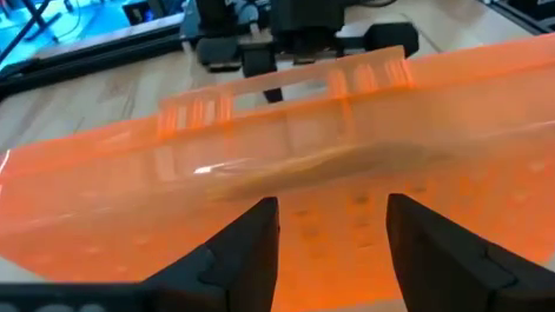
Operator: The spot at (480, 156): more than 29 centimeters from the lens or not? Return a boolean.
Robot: False
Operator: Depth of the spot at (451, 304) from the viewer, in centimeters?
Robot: It's roughly 7 centimeters from the lens.
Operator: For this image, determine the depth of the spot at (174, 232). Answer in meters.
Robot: Approximately 0.14 meters.
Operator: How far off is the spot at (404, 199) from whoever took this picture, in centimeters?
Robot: Estimated at 10 centimeters.
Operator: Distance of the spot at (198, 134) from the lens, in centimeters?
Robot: The depth is 14 centimeters.
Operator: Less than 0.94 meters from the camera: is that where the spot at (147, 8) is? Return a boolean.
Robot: False
